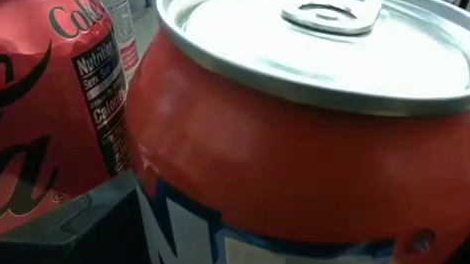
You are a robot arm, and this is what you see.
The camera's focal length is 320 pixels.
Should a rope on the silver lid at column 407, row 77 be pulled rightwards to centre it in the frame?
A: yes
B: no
B
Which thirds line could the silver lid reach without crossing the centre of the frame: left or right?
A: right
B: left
A
